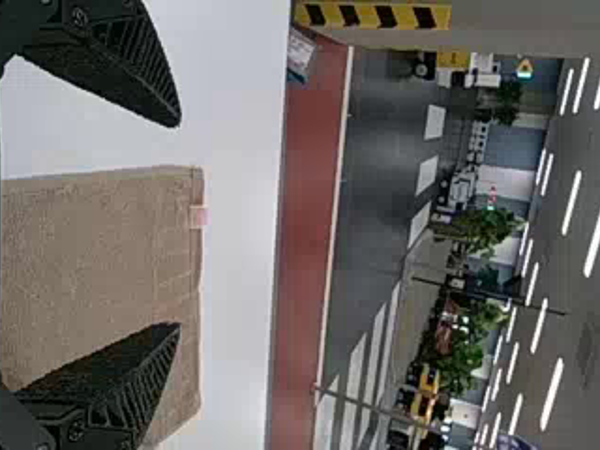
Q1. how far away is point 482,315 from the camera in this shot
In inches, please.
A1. 448.4 in from the camera.

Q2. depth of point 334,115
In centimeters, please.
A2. 286.6 cm from the camera.

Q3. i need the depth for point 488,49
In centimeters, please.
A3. I'd say 226.9 cm.

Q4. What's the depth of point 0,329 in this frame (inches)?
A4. Estimated at 12.4 in.

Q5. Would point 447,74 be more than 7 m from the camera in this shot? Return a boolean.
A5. False

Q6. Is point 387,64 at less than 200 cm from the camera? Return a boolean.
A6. False

